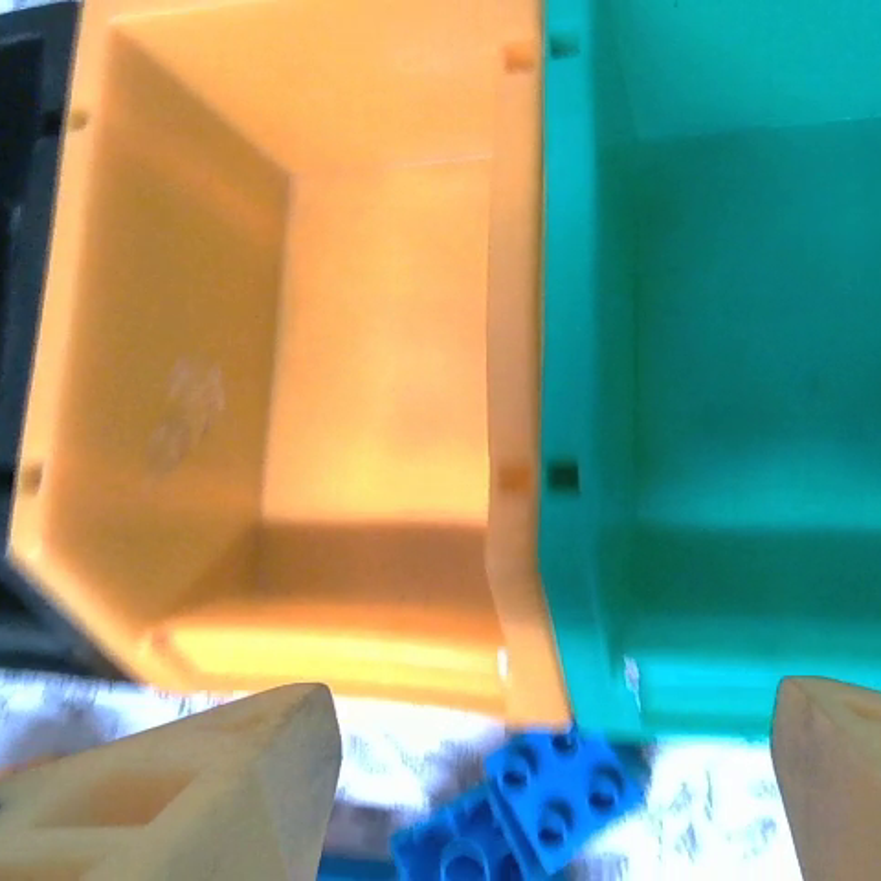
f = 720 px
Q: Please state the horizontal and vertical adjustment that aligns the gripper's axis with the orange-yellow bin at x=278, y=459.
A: left: 87 mm, then down: 31 mm
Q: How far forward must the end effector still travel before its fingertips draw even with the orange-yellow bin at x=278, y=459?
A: about 137 mm
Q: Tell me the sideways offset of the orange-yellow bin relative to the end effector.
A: left: 87 mm
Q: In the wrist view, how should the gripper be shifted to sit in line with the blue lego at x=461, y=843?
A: left: 23 mm, then down: 101 mm
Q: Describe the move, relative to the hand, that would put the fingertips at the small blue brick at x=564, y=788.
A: right: 4 mm, then down: 86 mm, then forward: 58 mm
